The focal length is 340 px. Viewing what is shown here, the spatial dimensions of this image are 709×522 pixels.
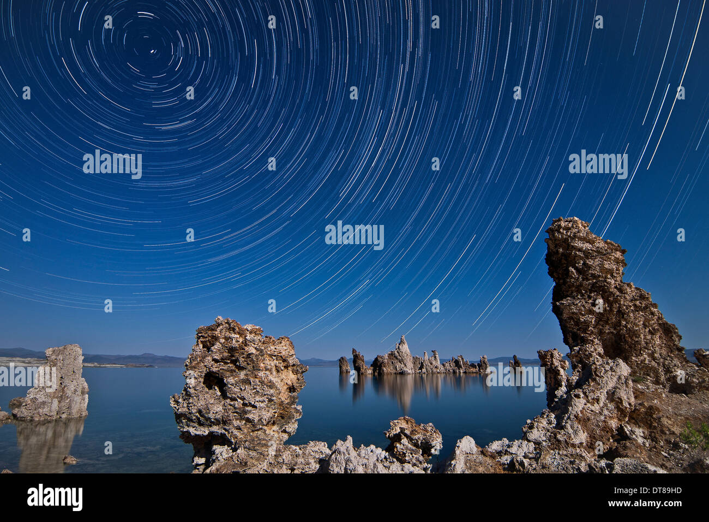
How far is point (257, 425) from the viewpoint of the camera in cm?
1442

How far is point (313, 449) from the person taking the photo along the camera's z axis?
14312 mm

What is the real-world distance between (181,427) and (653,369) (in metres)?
24.1

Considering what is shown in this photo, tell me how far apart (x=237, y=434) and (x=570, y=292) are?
1898 cm

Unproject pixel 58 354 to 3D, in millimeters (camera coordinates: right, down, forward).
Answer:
(-36460, 11526, 41688)

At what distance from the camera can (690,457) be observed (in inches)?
508

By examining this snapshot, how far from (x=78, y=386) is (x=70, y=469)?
23895 mm

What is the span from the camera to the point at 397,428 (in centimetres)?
1352

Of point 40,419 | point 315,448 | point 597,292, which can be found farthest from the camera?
point 40,419

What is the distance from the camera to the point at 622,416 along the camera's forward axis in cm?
1371

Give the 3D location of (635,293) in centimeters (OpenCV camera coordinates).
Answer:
(1608, 186, 1939)

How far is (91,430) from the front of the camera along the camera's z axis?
3931 centimetres

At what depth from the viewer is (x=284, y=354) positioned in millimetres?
16375

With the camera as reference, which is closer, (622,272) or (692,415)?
(692,415)

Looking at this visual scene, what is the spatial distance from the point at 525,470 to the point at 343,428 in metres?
27.9

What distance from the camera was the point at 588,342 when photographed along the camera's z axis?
1833 cm

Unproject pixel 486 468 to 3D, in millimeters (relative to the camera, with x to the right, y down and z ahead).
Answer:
(4094, 6451, 10516)

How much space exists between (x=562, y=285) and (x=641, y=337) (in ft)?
15.2

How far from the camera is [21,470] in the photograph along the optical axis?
24.7 m

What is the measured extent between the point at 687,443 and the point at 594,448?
4047 mm
